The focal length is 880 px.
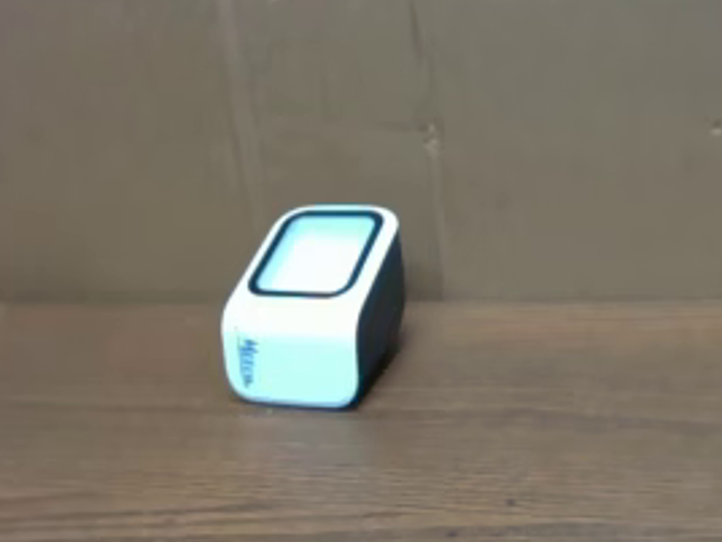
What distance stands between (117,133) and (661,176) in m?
0.41

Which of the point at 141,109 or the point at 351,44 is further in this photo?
the point at 141,109

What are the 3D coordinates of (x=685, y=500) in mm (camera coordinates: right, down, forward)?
(153, 108, 393)

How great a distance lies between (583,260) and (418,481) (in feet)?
0.80

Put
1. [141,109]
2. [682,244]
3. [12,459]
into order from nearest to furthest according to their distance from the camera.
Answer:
[12,459] < [682,244] < [141,109]

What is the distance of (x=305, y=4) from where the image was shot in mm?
617

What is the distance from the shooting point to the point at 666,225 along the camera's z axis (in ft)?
1.92

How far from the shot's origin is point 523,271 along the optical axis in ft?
2.07

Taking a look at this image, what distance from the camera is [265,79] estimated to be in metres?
0.65

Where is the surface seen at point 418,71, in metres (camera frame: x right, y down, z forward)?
(0.041, -0.135, 0.607)

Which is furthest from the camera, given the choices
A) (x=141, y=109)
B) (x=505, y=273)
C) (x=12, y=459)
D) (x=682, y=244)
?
(x=141, y=109)

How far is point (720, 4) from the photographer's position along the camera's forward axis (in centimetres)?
52.8

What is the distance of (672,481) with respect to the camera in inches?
16.06

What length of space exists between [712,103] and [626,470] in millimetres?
259

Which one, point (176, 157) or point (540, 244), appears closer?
point (540, 244)

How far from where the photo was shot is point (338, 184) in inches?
25.86

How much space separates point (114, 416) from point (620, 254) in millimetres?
355

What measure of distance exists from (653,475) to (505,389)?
0.12 metres

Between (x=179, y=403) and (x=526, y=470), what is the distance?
0.773 ft

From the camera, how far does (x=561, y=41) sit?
0.57 m

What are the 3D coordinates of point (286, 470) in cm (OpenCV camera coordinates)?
(-3.9, 10.7, 46.7)

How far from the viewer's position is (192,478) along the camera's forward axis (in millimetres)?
476

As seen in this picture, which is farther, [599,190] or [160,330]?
[160,330]
